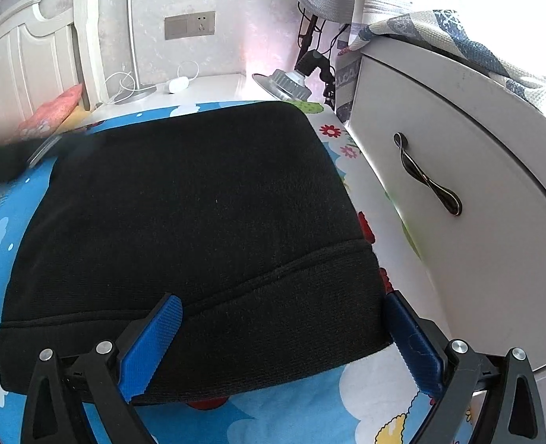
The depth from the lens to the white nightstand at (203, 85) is 25.0 inches.
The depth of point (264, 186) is 6.1 inches.
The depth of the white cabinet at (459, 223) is 6.2 inches.
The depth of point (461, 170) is 5.9 inches.
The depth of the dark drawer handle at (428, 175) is 7.7 inches.
